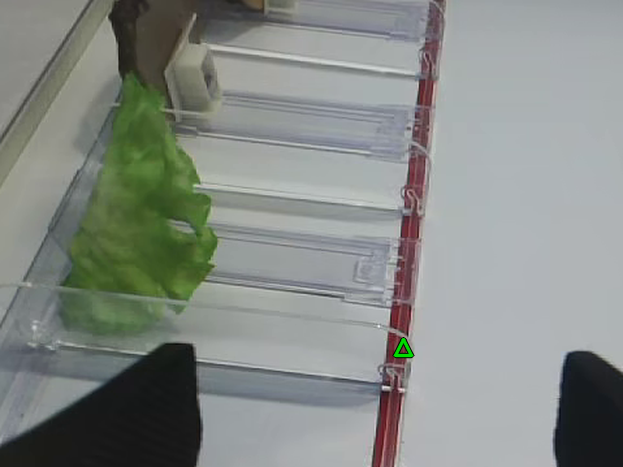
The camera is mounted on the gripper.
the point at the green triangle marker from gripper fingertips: 18.8 centimeters
